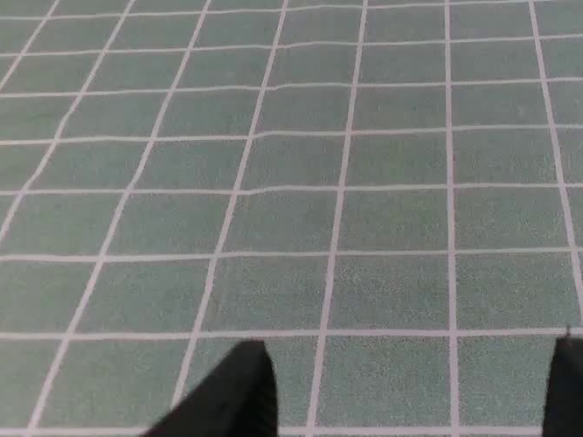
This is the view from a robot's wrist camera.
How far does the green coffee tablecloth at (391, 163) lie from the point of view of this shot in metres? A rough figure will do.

0.35 m.

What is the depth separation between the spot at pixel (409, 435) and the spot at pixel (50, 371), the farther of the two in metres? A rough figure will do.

0.04 m.

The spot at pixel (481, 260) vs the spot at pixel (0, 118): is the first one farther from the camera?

No.

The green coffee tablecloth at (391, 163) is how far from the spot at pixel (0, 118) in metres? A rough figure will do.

0.20 m.

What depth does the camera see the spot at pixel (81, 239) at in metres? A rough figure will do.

0.35 m.

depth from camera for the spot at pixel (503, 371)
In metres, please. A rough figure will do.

0.27 m.

